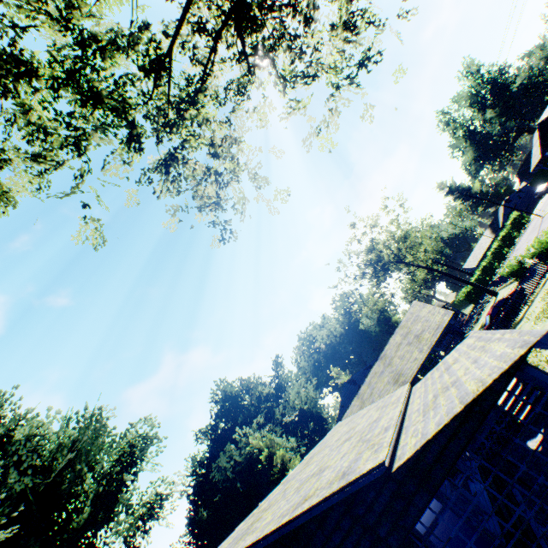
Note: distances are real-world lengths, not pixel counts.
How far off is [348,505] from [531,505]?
243 inches

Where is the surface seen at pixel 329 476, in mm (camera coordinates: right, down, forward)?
(1511, 5540, 7496)

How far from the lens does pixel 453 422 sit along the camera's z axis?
5336 mm

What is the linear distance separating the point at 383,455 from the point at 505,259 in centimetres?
6350

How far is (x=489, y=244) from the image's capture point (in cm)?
6750

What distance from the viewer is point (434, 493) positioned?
5.28 meters

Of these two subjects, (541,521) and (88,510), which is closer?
(541,521)

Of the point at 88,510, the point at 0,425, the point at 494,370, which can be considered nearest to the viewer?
the point at 494,370

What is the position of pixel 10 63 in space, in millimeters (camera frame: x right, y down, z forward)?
(-6727, -5370, 7000)

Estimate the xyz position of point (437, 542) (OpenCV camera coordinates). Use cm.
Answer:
(634, 1038, 1059)

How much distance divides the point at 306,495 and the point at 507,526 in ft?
13.9

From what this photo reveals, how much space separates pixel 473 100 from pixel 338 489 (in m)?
104

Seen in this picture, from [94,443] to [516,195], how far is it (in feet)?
297

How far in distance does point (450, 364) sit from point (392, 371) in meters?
7.10

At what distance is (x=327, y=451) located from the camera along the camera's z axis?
11.6m

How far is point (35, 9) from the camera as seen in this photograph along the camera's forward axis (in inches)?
276

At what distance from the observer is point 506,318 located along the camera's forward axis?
24.5 meters

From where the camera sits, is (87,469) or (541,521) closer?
(541,521)

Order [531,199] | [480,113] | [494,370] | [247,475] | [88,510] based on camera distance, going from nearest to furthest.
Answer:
[494,370] → [88,510] → [247,475] → [531,199] → [480,113]

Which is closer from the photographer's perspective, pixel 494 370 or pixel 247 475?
pixel 494 370

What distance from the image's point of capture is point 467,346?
34.3 feet

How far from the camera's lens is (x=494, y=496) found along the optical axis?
7.23 m

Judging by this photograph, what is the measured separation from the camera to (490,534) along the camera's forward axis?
5230 millimetres
